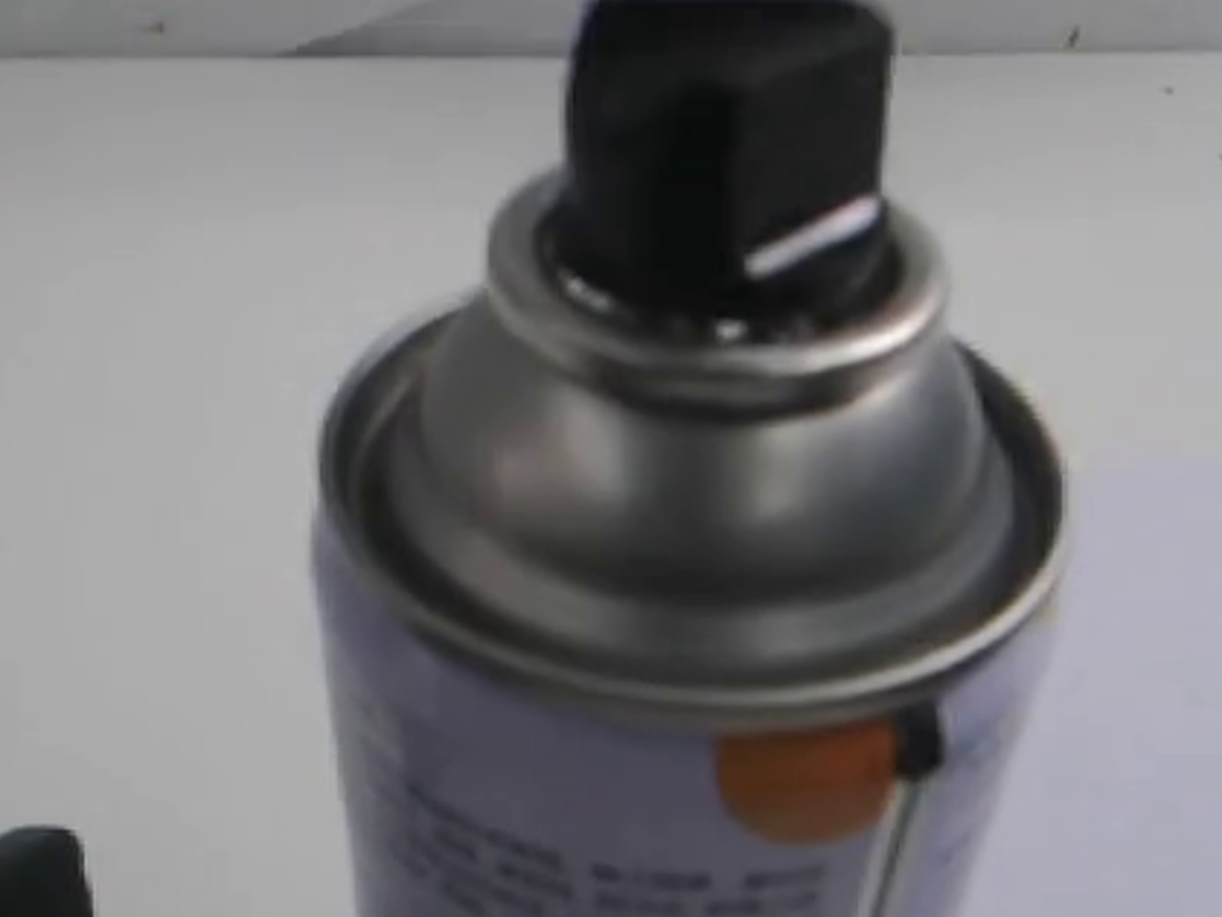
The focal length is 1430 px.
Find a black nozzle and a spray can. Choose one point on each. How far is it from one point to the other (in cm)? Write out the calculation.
Black nozzle: at (723, 109), depth: about 8.2 cm
Spray can: at (691, 531), depth: about 9.2 cm
Difference across the image: about 2.4 cm
Depth difference = 9.2 - 8.2 = 1.0 cm
Distance = sqrt(difference across the image^2 + depth difference^2) = sqrt(2.4^2 + 1.0^2) = 2.6 cm
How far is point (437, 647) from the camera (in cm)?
9.4
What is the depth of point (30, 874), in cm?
9.4
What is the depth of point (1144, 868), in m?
0.25
